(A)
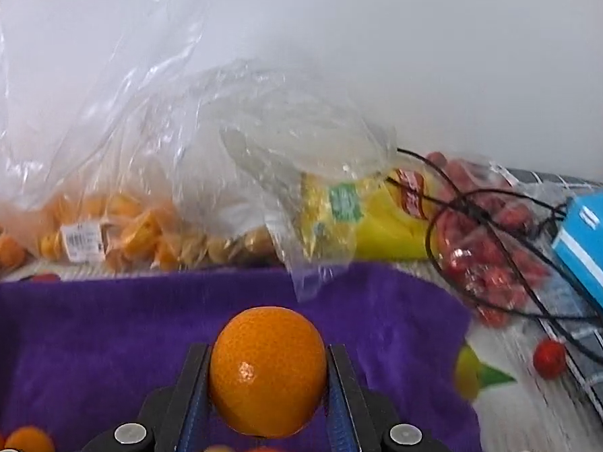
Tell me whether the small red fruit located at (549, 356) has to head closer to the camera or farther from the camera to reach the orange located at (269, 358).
closer

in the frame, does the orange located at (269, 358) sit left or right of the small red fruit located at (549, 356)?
left

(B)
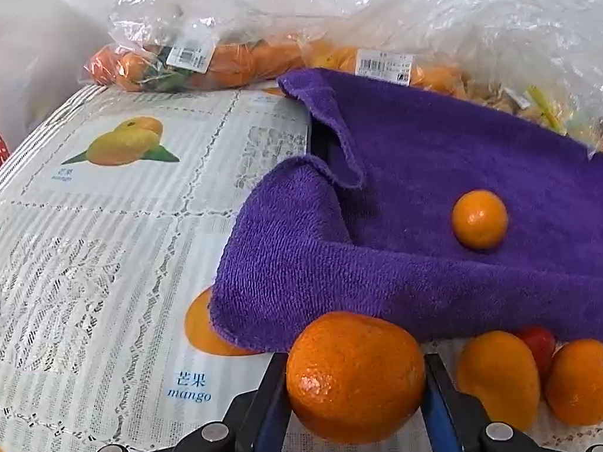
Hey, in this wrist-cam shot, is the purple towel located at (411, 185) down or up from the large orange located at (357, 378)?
up

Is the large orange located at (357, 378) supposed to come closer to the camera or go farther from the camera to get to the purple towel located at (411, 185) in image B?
farther

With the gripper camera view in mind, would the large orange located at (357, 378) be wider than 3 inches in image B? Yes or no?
no

